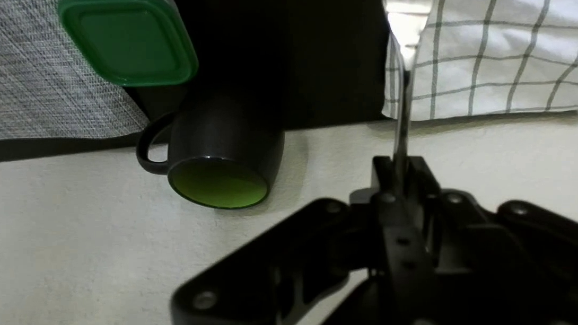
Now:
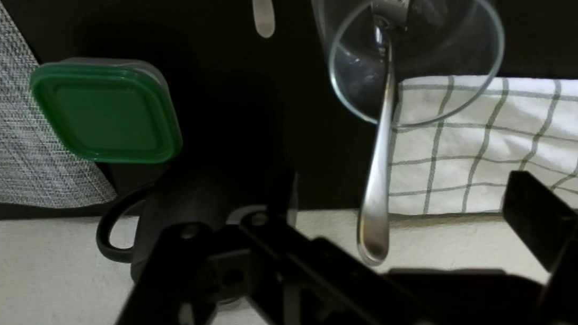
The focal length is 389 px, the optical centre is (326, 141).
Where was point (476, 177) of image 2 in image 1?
[480, 78]
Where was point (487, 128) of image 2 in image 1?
[485, 24]
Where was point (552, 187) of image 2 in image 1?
[557, 82]
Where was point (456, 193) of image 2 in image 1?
[461, 95]
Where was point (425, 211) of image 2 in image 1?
[431, 115]
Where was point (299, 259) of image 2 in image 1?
on the gripper
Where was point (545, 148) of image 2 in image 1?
[544, 39]
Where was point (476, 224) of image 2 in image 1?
[485, 127]
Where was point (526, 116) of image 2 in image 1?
[522, 6]
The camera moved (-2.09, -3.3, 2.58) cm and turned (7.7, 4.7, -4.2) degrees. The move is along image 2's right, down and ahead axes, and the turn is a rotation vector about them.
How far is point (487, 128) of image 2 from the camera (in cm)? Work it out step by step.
Same point in image 1: (485, 24)
Lens distortion: small
Without the rotation = (485, 24) rotated by (-7.7, -4.7, 4.2) degrees = (451, 92)
Shift in x = 451 - 487 = -36 px
Pixels from centre = 451 - 326 = 125 px
Depth = (focal length * move right - pixels from centre * move ahead) / shift = (389 * (-2.09) - 125 * 2.58) / (-36) = (-813.01 - 322.5) / (-36) = -1135.51 / (-36) = 31.5 cm
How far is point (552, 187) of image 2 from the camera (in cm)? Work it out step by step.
Same point in image 1: (557, 82)
Lens distortion: small
Without the rotation = (557, 82) rotated by (-7.7, -4.7, 4.2) degrees = (516, 151)
Shift in x = 516 - 552 = -36 px
Pixels from centre = 516 - 326 = 190 px
Depth = (focal length * move right - pixels from centre * move ahead) / shift = (389 * (-2.09) - 190 * 2.58) / (-36) = (-813.01 - 490.2) / (-36) = -1303.21 / (-36) = 36.2 cm
